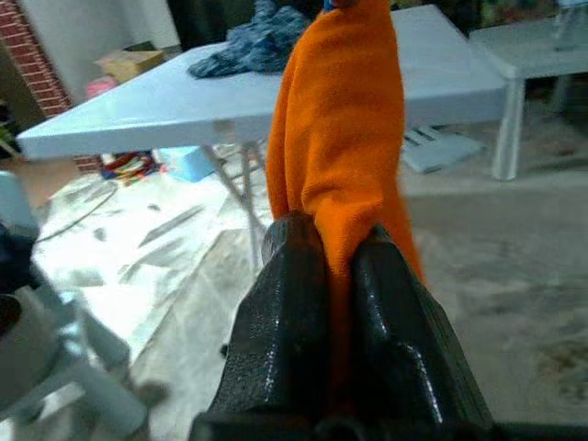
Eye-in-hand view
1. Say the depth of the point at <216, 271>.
About 133.9 centimetres.
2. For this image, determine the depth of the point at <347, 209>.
Approximately 7.7 centimetres.
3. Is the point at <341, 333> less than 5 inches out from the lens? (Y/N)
Y.
